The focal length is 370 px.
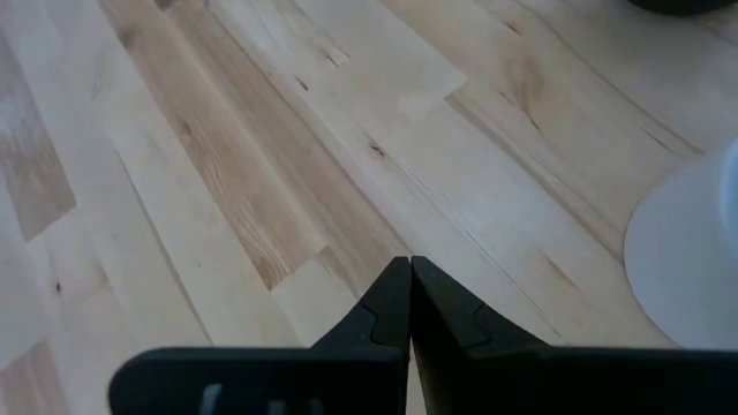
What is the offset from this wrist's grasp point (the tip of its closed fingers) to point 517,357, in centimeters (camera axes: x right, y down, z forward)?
(0.6, -0.1, -6.6)

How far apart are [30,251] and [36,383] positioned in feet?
0.308

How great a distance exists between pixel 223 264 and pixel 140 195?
0.296ft

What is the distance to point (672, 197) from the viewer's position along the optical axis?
0.174 metres

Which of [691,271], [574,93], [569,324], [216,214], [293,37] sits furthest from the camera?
[293,37]

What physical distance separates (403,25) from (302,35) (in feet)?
0.246

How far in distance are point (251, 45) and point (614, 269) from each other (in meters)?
0.280

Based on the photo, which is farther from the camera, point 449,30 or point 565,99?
point 449,30

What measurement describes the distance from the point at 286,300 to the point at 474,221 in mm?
115

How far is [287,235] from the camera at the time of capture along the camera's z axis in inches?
8.96

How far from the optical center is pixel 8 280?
26.5 centimetres

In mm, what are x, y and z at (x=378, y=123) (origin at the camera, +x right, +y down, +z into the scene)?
(2, -54, 238)

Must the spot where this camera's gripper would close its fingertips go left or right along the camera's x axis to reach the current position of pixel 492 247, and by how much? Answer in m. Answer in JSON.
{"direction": "right", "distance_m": 0.052}

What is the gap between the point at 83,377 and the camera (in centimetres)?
22.8

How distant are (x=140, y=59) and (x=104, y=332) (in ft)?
0.710

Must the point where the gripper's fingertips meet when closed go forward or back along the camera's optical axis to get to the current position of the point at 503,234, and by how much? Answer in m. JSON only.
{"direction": "forward", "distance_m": 0.090}

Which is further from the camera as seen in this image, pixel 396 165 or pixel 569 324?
pixel 396 165

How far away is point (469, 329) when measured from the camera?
0.212ft

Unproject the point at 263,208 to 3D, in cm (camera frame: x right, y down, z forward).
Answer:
(-7.1, -0.1, 23.7)

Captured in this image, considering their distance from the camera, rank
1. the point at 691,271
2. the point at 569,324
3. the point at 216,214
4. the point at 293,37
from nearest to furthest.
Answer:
the point at 691,271
the point at 569,324
the point at 216,214
the point at 293,37

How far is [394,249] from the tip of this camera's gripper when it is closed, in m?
0.101

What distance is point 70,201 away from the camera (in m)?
0.276

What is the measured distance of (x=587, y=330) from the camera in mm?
177

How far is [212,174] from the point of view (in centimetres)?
25.4

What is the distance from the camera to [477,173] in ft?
0.700

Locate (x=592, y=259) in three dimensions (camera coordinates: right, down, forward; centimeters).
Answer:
(10.8, 2.5, 18.6)
